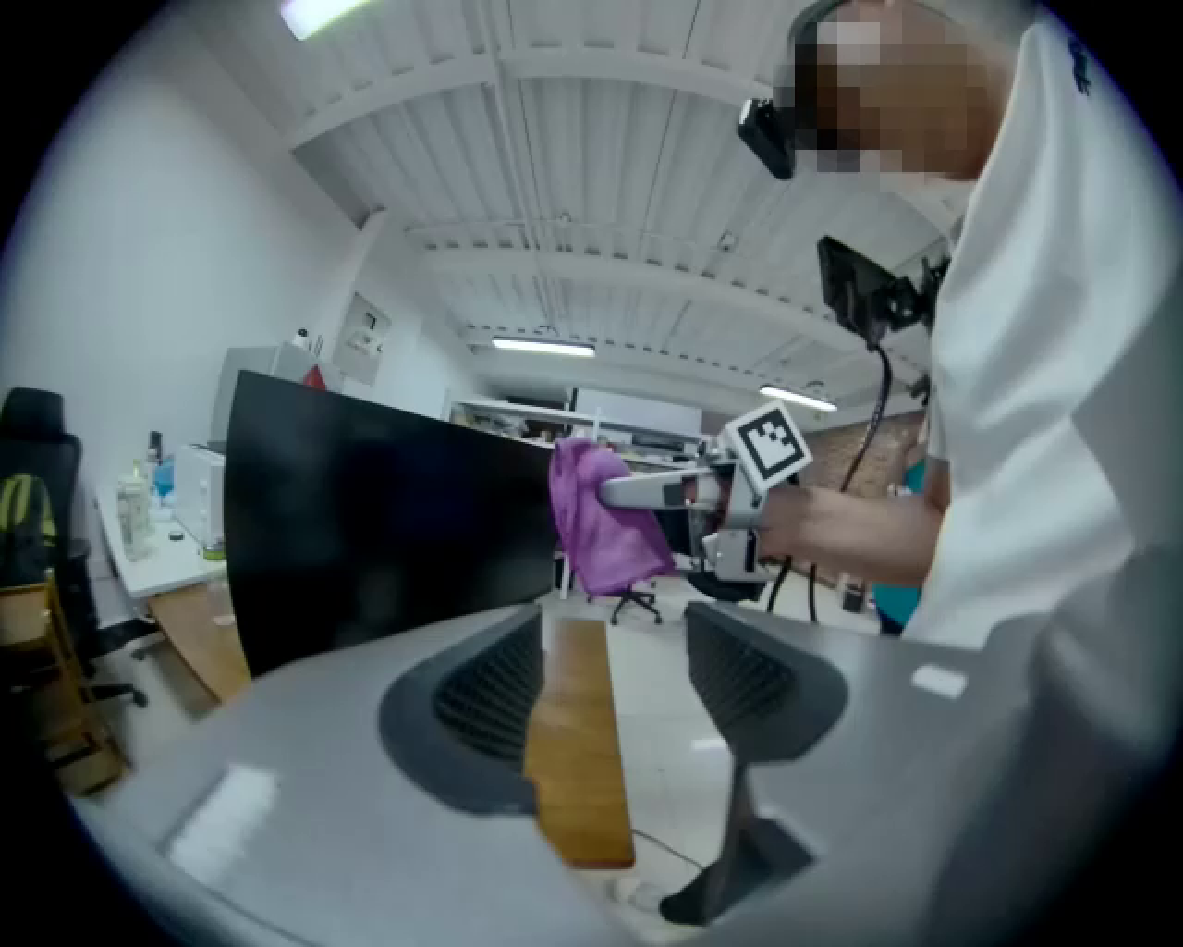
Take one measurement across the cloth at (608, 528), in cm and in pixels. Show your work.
Physical span ~ 14.3 cm
Edges: (572, 438), (630, 584)
Span in pixels = sqrt((630 - 572)**2 + (584 - 438)**2) = 157 px
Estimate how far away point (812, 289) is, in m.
1.609
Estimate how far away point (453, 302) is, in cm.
247.1
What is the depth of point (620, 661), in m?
1.498
